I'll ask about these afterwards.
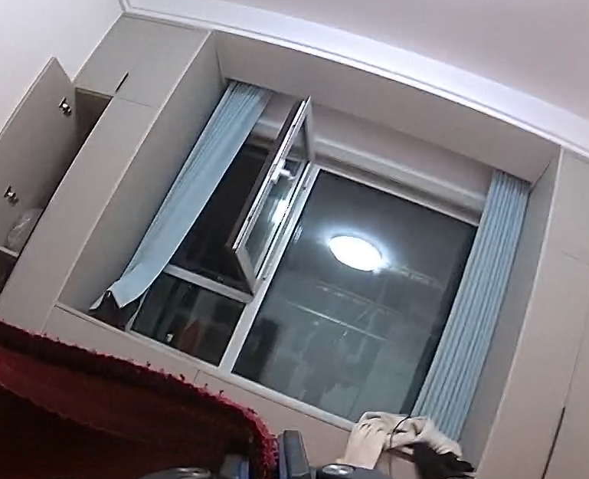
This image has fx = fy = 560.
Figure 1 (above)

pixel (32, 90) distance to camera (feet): 8.1
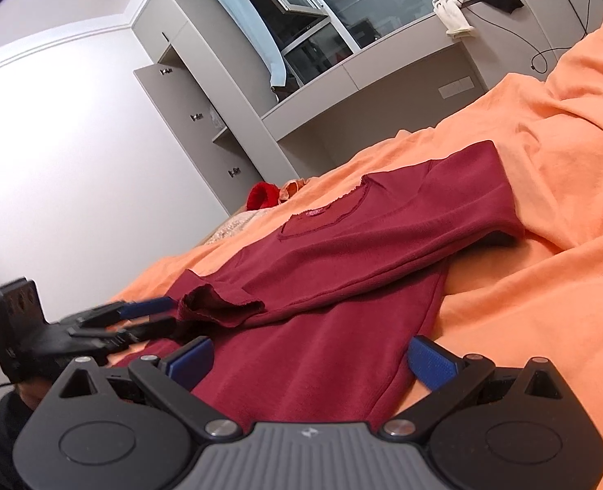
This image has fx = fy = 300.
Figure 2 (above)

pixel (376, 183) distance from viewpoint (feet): 1.3
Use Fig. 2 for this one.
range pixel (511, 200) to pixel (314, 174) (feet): 7.1
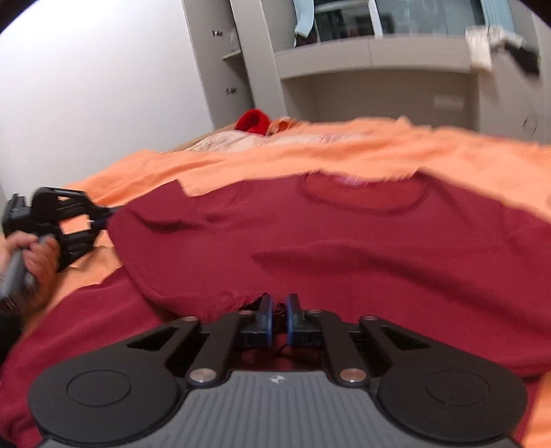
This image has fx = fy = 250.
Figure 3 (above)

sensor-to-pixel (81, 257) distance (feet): 0.9
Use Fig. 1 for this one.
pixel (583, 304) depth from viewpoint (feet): 7.6
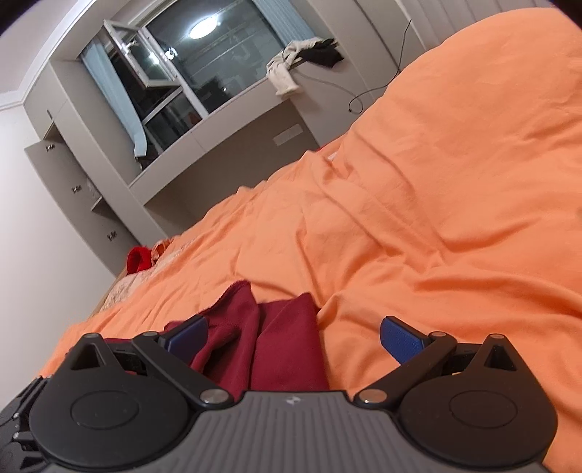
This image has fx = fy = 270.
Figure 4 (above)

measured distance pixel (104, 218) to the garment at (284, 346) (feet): 8.4
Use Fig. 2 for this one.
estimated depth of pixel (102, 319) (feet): 0.9
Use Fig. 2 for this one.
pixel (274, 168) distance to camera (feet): 7.2
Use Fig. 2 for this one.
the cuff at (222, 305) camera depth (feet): 0.9
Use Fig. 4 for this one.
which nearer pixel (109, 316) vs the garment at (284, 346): garment at (284, 346)
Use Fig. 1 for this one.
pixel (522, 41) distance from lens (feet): 8.1
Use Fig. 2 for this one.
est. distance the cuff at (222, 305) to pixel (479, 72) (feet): 5.8
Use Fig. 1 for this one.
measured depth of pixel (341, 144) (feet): 10.9
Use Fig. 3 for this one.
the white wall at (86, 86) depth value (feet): 3.4
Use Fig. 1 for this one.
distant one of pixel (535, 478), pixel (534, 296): pixel (534, 296)
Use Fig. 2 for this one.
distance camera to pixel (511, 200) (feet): 0.6
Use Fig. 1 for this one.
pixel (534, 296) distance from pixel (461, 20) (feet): 4.4
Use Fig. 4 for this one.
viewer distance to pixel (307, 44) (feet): 4.7
